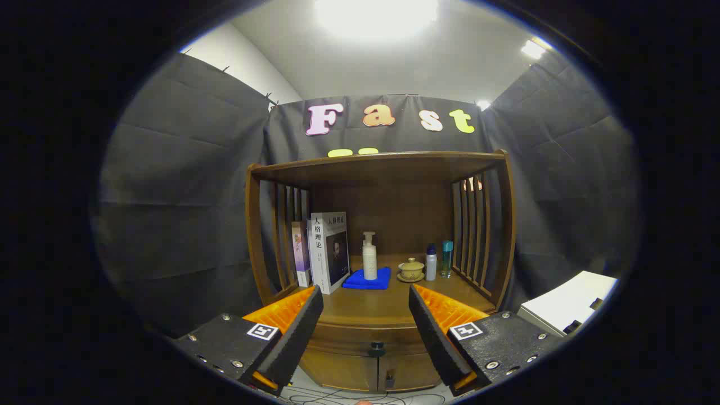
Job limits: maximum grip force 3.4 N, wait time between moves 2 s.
So how far away from us is the point at <440, 98> in this picture? -> 1320 millimetres
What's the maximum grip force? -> 3.4 N
Estimate the real-world distance between the point at <421, 90> and the point at <233, 157>. -> 2633 millimetres
Is the point at <220, 282> more in the foreground than the point at <233, 157>? -> yep
Which has the larger depth value, the point at <320, 341> or the point located at <371, 306>? -> the point located at <371, 306>
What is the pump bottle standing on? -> The pump bottle is standing on a blue cloth on the shelf.
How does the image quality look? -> It is a brightly lit fisheye view with dark, vignetted corners.
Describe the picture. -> A gripper with two orange-lined jaws faces a wooden shelf unit holding books, bottles and a small lidded bowl, with dark cloth behind it and colourful letters above.
